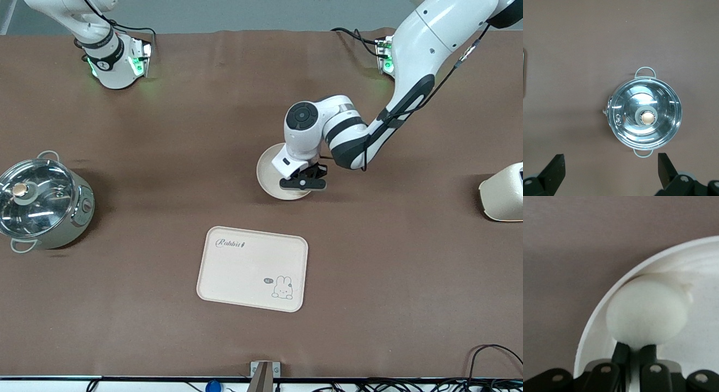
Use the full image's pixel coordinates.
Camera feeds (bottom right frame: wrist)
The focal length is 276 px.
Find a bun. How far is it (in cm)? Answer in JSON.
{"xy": [647, 311], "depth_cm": 14.4}
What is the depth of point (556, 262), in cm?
18.5
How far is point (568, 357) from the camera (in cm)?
19.5
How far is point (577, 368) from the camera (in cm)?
16.5
